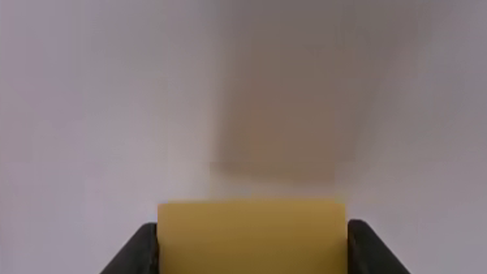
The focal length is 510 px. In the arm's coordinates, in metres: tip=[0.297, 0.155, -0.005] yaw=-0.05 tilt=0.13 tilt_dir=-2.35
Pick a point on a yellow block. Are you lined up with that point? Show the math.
Yellow block: at (251, 260)
Where the gripper would land: (256, 251)
Gap right in the image ≈ 0.000 m
Gap up in the image ≈ 0.007 m
Image right, in the arm's axes = (cos(yaw), sin(yaw)) = (cos(-0.05), sin(-0.05)) = (0.999, -0.050)
Image up, in the arm's axes = (-sin(yaw), cos(yaw)) = (0.050, 0.999)
Move = gap right * image right + gap up * image up = 0.000 * (0.999, -0.050) + 0.007 * (0.050, 0.999) = (0.000, 0.007) m
Target = tip + move = (0.297, 0.155) + (0.000, 0.007) = (0.297, 0.162) m
Length of the move = sqrt(0.000^2 + 0.007^2) = 0.007 m
Lined up (within 0.02 m)? 0.007 < 0.02, so yes
